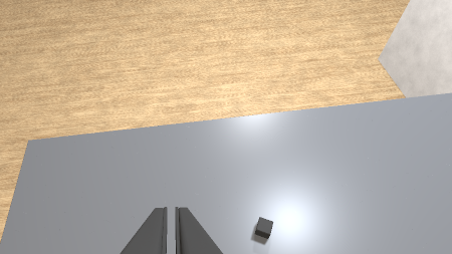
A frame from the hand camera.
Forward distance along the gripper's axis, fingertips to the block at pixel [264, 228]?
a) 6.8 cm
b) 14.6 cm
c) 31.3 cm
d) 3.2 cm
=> c
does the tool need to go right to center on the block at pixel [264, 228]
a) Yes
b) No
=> a
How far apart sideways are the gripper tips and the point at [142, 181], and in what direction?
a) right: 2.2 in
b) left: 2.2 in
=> b
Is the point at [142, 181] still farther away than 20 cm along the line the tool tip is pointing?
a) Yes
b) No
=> a
